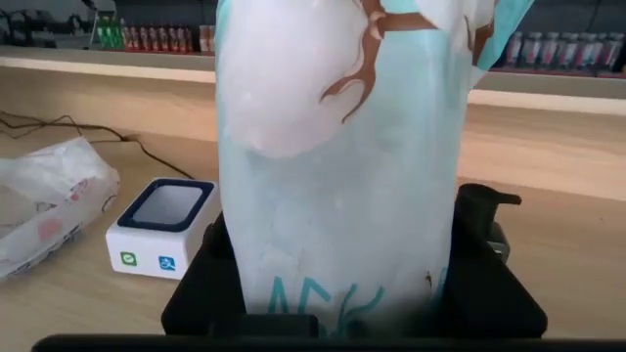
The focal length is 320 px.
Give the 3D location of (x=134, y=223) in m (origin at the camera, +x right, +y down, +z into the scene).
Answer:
(-0.196, 0.048, 0.351)

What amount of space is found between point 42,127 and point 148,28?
1.58 metres

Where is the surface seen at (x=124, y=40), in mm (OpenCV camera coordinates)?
(-1234, -917, 2081)

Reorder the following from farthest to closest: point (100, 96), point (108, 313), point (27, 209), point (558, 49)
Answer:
point (558, 49) → point (100, 96) → point (27, 209) → point (108, 313)

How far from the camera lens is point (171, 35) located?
6.711 ft

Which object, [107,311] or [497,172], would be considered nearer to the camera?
[107,311]

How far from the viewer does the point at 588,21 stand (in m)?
1.52

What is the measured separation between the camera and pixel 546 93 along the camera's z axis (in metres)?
0.40

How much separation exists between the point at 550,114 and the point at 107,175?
2.205ft

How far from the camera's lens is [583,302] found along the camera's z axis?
0.34 m

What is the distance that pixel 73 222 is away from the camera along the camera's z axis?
15.59 inches

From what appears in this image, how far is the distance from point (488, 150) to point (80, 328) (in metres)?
0.59

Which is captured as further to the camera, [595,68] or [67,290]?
[595,68]

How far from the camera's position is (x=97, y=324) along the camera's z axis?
30.2 centimetres

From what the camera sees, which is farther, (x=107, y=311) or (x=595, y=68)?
(x=595, y=68)

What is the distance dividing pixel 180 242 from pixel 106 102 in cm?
61.1

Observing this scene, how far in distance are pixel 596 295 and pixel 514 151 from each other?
0.24 metres

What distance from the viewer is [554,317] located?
0.33 meters

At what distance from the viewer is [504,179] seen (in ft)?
1.78

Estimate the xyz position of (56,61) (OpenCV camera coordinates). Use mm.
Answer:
(-502, -234, 620)

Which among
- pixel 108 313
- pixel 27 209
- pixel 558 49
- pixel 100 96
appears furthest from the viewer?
pixel 558 49

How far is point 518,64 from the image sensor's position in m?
1.54

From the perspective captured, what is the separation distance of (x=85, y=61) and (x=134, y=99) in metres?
0.12
